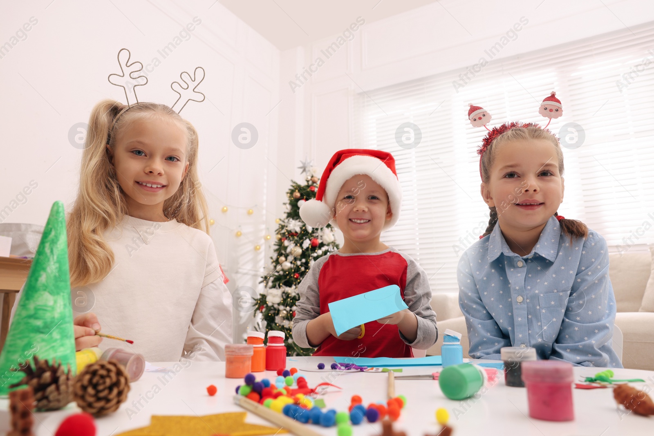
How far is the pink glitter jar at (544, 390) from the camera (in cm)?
46.5
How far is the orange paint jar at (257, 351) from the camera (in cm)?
84.3
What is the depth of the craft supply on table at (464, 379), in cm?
55.3
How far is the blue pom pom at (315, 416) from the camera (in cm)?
44.7
